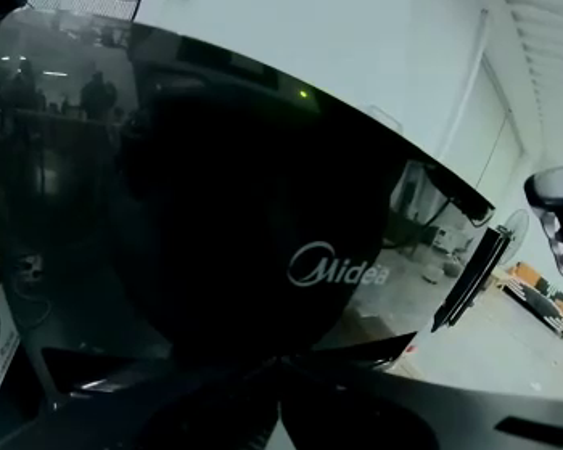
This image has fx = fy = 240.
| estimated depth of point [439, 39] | 1257 mm. |
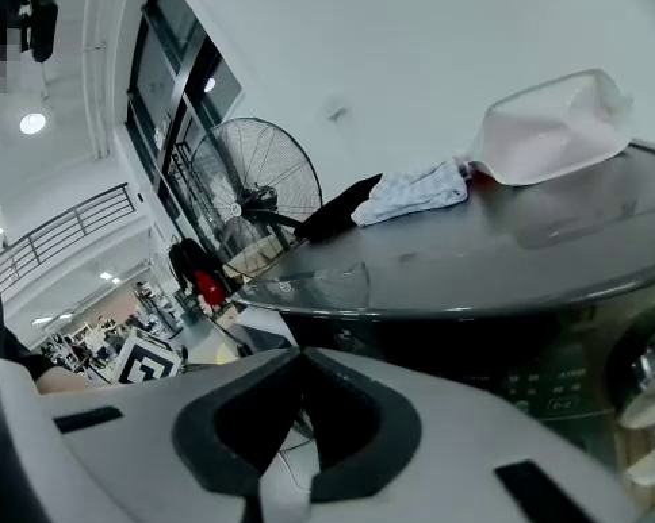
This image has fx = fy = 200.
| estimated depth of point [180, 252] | 2888 mm. |
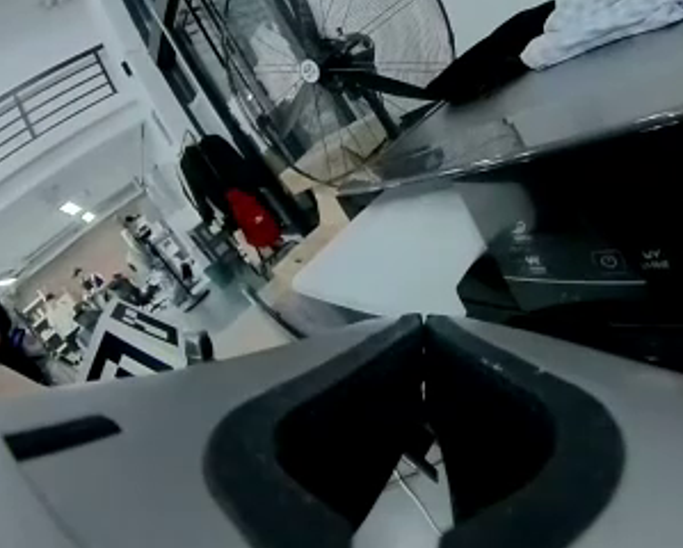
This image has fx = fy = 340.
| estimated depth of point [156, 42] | 3442 mm. |
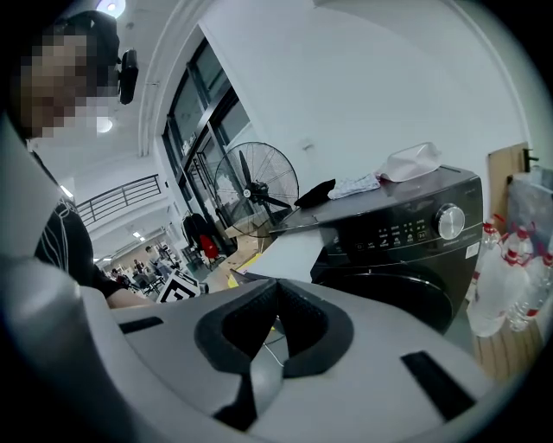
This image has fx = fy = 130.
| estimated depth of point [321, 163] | 1011 mm. |
